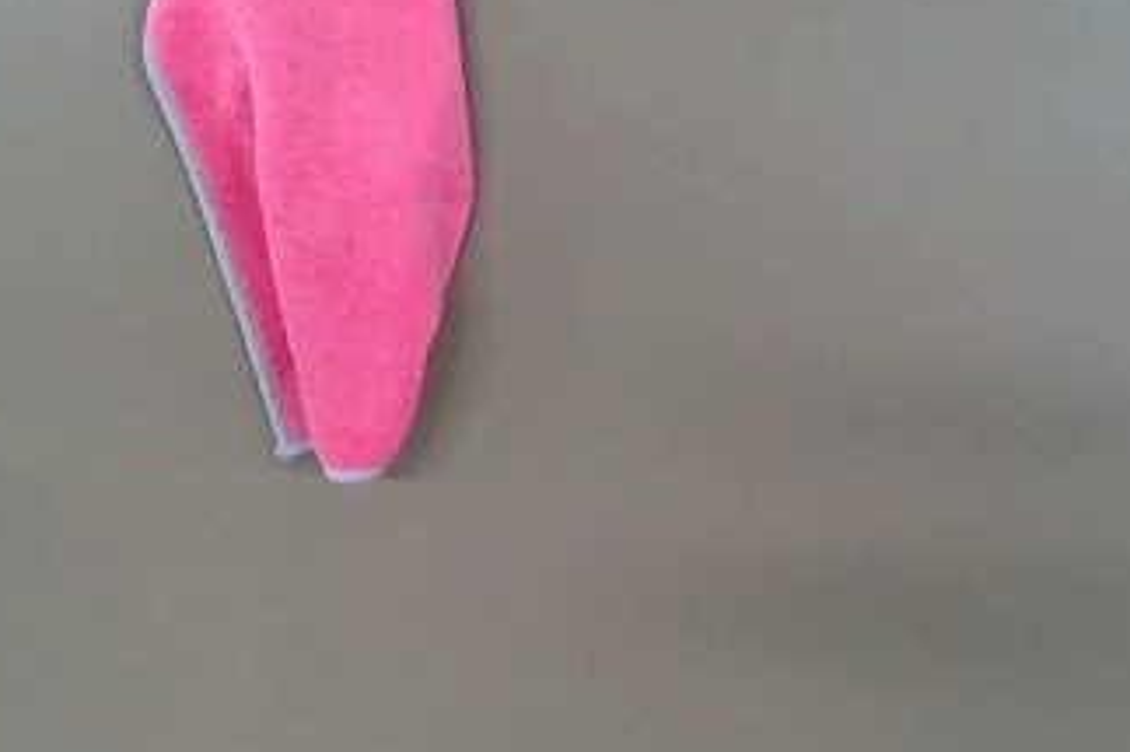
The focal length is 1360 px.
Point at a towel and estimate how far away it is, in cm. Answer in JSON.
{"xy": [306, 75], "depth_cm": 52.5}
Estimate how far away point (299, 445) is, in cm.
58.4
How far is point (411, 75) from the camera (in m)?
0.537
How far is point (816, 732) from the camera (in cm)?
62.6
